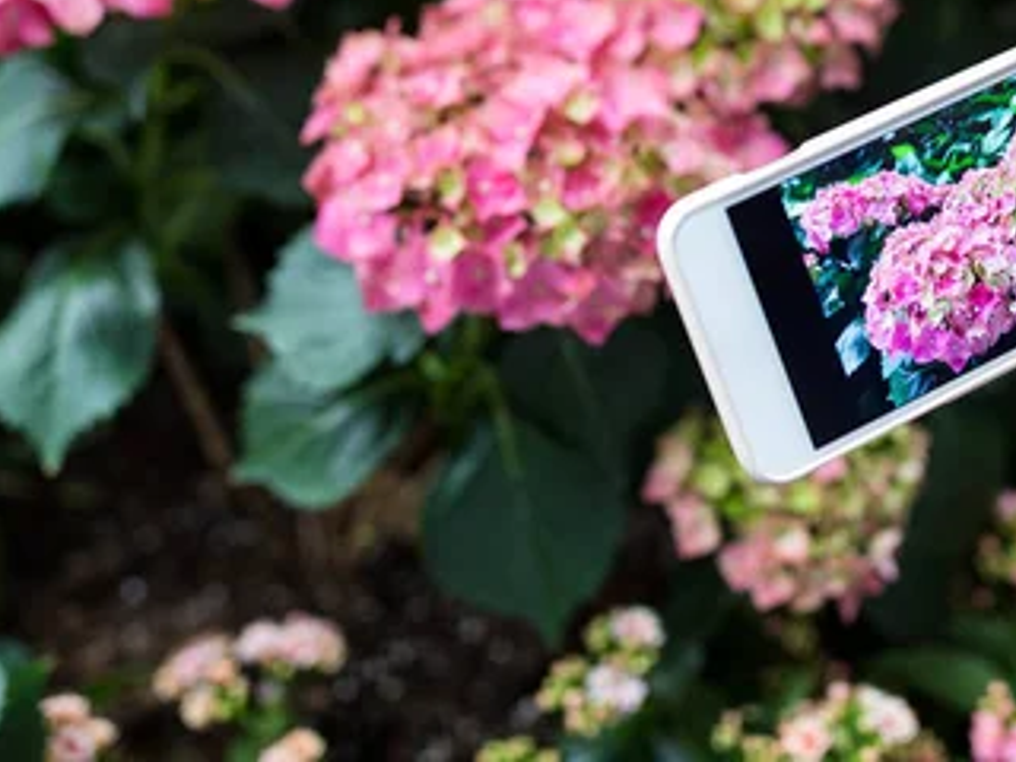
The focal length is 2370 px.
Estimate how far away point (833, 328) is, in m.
0.616
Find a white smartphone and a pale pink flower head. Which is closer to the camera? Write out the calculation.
White smartphone: pixel (931, 239), depth ~ 62.0 cm
Pale pink flower head: pixel (515, 160), depth ~ 68.6 cm
Compare the depths: 62.0 < 68.6
Answer: white smartphone
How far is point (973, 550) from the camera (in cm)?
88.0
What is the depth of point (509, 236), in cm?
69.3
